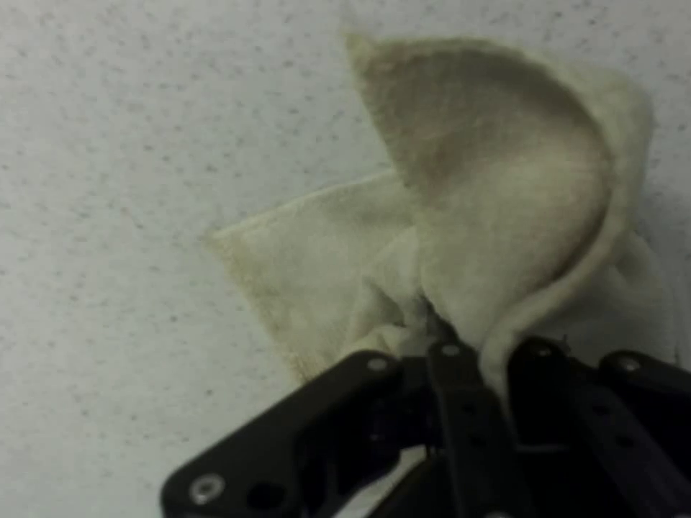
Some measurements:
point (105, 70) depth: 16 cm
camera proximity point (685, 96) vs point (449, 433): Point (449, 433)
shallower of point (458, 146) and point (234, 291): Point (458, 146)
